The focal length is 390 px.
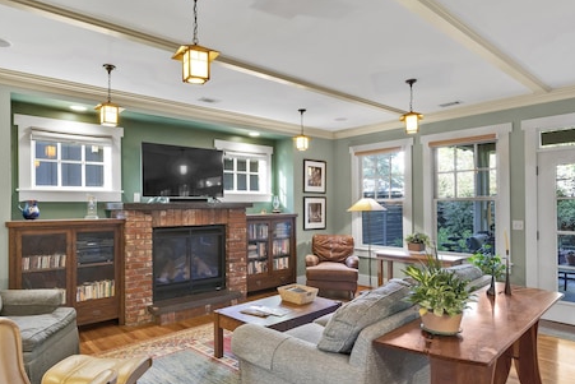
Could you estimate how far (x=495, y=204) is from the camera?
16.4ft

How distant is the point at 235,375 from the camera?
3015 millimetres

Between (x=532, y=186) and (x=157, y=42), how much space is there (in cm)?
431

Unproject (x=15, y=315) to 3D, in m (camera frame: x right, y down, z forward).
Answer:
(-2.21, 1.01, 3.08)

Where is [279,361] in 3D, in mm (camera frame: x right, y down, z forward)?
(-43, 910, 2065)

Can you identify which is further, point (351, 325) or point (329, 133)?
point (329, 133)

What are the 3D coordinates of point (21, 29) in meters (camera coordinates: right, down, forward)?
(-1.89, -1.14, 2.74)

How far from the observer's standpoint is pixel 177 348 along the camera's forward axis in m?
3.56

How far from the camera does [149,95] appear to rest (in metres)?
4.44

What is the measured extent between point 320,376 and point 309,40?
2338 millimetres

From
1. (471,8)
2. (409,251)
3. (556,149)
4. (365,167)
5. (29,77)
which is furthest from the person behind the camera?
(365,167)

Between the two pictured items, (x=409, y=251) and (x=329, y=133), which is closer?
(x=409, y=251)

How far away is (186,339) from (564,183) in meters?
4.41

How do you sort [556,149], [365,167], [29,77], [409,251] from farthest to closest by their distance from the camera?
[365,167], [409,251], [556,149], [29,77]

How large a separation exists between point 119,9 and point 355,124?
4.28 meters

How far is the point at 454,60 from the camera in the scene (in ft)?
11.4

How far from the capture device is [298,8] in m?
2.51

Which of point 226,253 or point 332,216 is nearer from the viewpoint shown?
point 226,253

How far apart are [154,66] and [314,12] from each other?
166 cm

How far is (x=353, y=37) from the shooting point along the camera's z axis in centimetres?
297

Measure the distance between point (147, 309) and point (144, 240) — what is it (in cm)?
79

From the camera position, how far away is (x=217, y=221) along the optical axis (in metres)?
5.17

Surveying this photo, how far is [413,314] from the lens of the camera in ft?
7.03
